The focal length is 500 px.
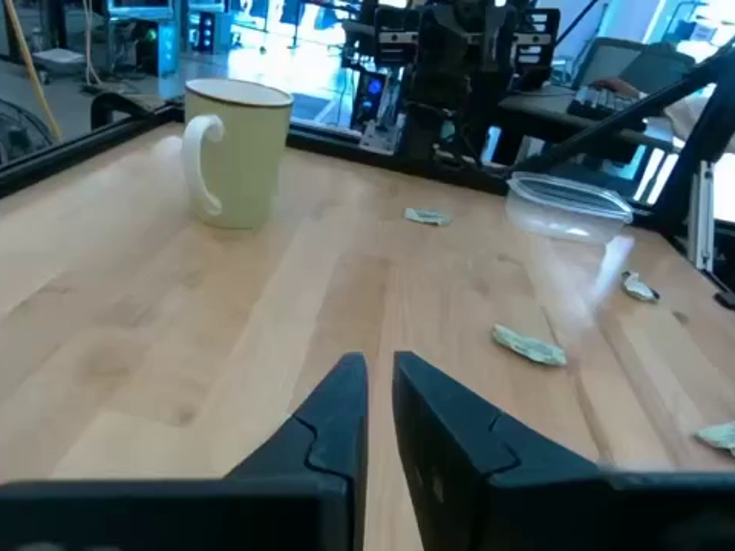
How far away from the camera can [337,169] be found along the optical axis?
669mm

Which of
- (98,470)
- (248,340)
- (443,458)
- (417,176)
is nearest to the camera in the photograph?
(443,458)

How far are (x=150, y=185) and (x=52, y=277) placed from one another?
0.192 meters

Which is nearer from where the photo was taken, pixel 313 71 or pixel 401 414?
pixel 401 414

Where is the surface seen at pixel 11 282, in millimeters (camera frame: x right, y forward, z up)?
(-243, 318, -5)

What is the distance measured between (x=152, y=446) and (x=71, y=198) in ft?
1.004

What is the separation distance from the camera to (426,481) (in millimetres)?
83

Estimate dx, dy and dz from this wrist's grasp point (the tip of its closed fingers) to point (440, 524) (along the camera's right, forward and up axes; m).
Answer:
(0.009, -0.033, -0.018)

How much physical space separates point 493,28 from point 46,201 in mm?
453

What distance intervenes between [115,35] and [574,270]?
4820mm

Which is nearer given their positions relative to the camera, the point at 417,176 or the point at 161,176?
the point at 161,176

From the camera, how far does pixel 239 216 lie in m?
0.450

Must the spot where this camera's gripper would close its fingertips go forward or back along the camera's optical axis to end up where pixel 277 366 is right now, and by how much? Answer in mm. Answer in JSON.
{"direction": "forward", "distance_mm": 197}

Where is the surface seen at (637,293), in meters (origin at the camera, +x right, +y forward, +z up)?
(0.272, 0.520, -0.018)

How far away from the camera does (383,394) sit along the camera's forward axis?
1.011 feet

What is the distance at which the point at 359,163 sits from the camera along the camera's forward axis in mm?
716

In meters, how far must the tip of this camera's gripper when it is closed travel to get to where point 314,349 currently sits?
0.226

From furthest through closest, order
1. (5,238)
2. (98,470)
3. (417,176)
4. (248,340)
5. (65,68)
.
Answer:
(65,68) → (417,176) → (5,238) → (248,340) → (98,470)

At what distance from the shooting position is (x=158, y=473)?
0.225 metres

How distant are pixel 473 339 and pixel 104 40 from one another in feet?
15.678

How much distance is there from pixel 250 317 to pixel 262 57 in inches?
169.97

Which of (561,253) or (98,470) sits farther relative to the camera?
(561,253)

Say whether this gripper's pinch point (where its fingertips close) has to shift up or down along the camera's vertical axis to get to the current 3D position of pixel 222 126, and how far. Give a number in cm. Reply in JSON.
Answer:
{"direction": "up", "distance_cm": 14.2}

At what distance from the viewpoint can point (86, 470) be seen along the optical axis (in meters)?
0.216

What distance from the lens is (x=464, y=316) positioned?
0.412m

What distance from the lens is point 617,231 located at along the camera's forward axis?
0.678 metres

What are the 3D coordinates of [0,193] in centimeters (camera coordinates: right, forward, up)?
(-32.4, 41.1, 7.2)
